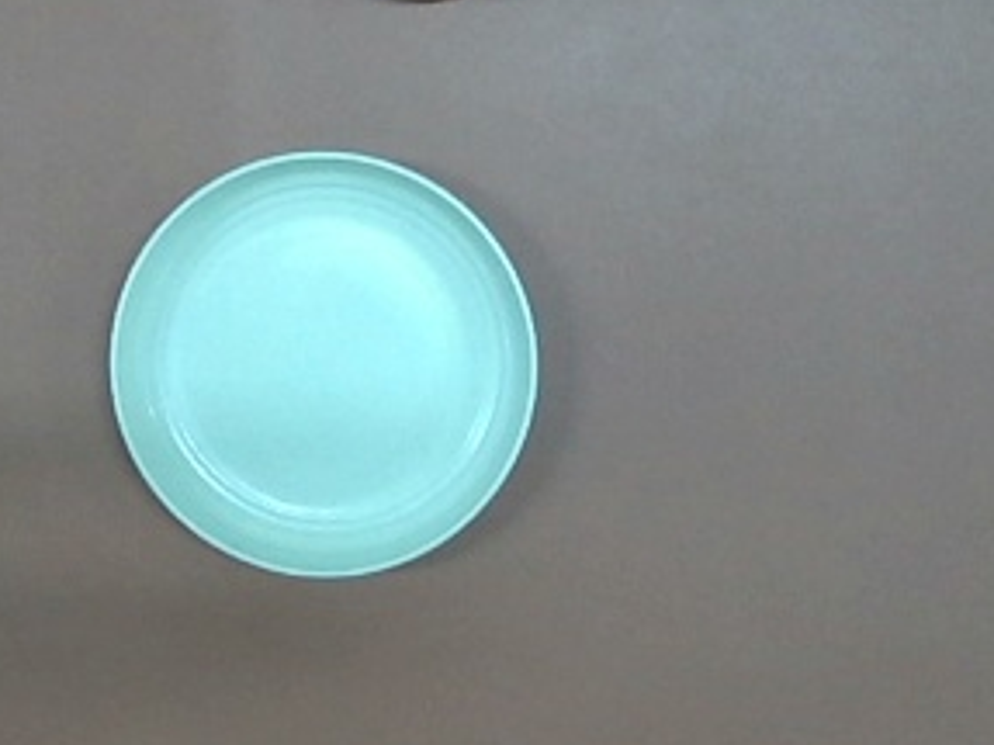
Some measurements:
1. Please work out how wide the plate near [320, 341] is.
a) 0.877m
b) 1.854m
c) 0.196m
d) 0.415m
c)
